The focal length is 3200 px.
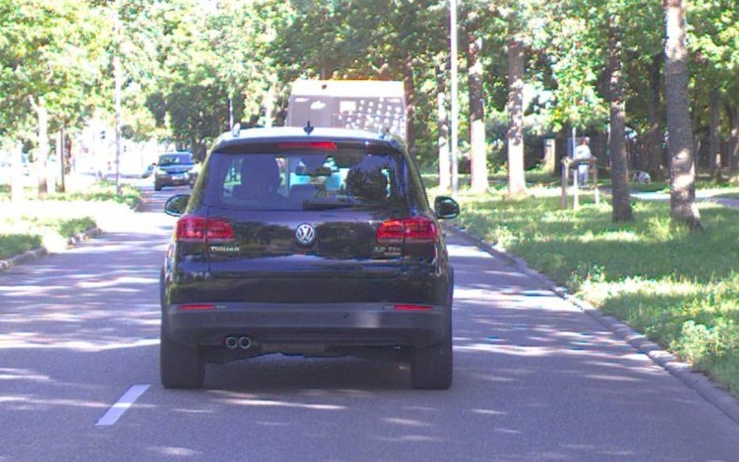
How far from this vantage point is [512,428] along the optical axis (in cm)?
1765

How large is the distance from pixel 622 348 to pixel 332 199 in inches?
239

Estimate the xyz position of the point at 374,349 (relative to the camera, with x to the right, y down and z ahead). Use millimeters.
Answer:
(32, 705, 19131)

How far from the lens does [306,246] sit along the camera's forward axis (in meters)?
19.0

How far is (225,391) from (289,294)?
3.99 ft

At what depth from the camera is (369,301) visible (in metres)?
18.8

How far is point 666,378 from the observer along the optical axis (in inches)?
834

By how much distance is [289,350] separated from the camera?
62.5 feet

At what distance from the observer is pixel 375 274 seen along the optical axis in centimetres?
1900

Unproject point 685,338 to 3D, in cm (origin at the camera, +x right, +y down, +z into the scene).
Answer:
(247, 83, 2493)

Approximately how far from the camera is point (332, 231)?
1898cm

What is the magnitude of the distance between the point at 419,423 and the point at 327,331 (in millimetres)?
1262

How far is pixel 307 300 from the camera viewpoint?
1904 centimetres

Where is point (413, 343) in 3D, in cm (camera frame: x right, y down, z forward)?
(27, 67, 1920)

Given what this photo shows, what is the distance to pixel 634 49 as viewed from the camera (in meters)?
56.1
